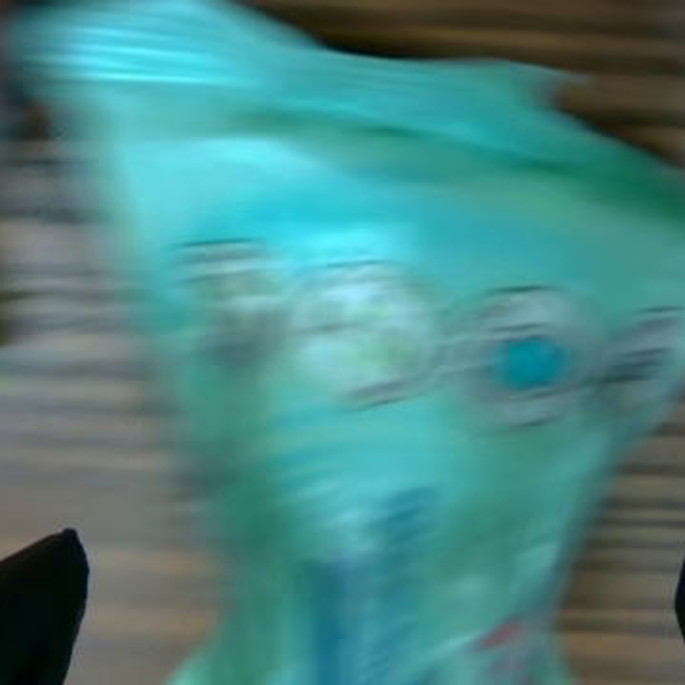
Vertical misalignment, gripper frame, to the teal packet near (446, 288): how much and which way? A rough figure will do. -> 5 cm up
